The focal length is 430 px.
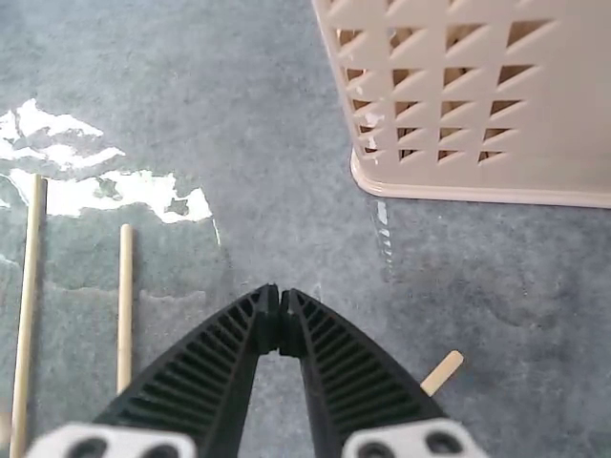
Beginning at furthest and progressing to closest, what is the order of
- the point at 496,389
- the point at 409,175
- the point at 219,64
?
the point at 219,64
the point at 409,175
the point at 496,389

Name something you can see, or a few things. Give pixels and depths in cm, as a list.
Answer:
- basket (477, 96): 13.5 cm

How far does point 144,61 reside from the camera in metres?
0.283

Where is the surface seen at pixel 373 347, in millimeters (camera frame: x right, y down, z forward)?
(14, 28, 102)

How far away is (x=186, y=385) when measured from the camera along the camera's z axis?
0.089 m

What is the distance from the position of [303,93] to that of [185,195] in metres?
0.087

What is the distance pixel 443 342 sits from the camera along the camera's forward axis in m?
0.178

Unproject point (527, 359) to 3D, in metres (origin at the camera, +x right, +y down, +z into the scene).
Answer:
(0.083, 0.050, 0.168)

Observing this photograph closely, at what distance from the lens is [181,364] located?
0.095 metres

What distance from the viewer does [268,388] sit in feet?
0.615

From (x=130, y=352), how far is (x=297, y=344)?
0.127 meters

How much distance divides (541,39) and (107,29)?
0.975 feet

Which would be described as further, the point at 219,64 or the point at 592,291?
the point at 219,64

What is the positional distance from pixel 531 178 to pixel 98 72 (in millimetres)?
272

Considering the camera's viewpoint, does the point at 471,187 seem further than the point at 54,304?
No

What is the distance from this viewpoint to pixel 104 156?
0.260 meters

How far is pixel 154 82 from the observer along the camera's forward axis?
0.274 m

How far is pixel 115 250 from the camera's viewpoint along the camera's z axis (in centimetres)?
23.3
